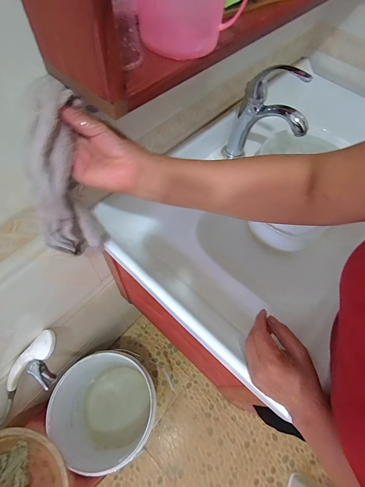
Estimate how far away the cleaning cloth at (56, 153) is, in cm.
33.7
